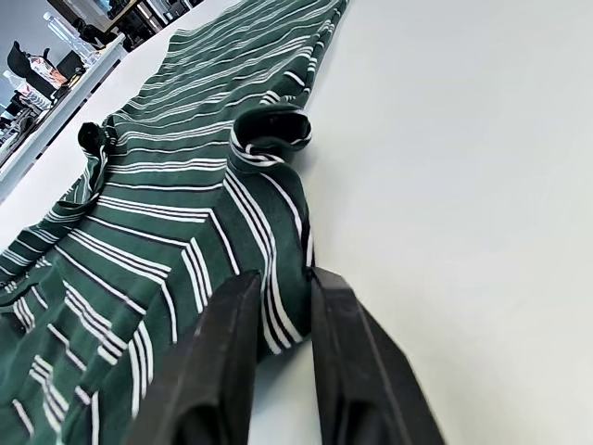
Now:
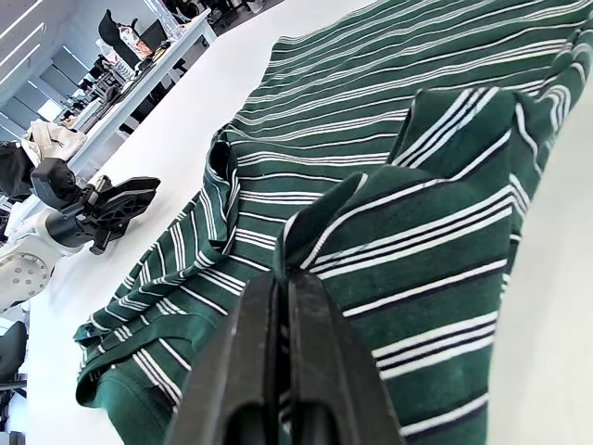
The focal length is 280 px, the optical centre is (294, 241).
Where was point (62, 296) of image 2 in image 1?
out of view
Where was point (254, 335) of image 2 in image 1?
on the gripper
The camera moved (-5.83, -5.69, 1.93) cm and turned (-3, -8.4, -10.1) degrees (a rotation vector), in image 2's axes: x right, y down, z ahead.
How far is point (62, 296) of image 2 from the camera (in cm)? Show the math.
Same point in image 1: out of view, so can't triangulate
Depth ≈ 39.3 cm
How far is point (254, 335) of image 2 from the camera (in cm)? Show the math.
Same point in image 1: it moves with the camera, so can't triangulate
Depth ≈ 6.6 cm
